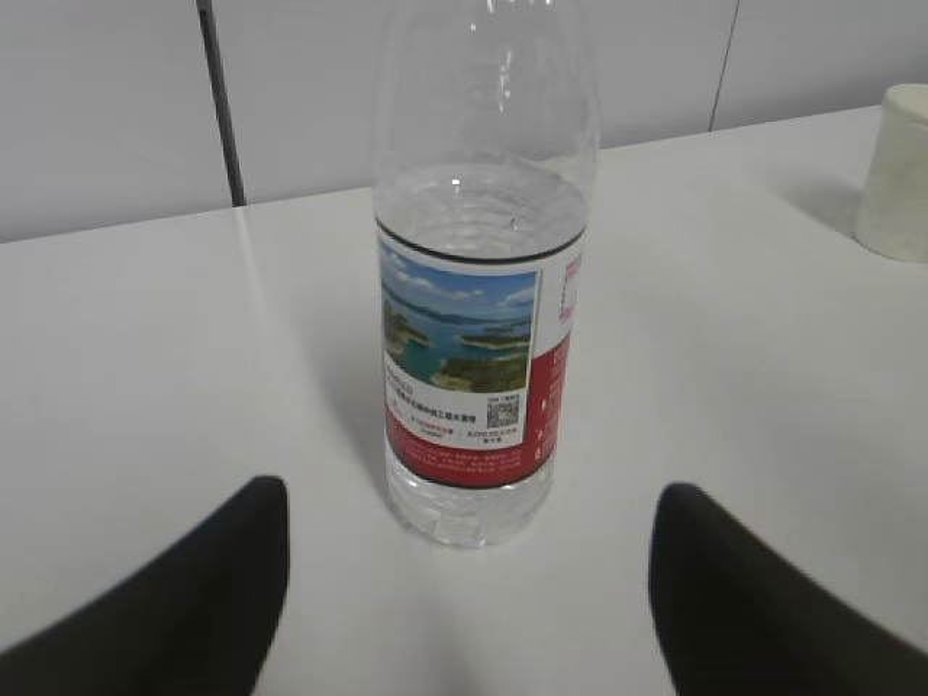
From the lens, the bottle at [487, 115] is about 0.172 m away.
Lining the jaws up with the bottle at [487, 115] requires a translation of 0.002 m right and 0.061 m up.
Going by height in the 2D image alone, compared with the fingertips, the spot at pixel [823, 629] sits lower.
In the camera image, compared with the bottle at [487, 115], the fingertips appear lower.
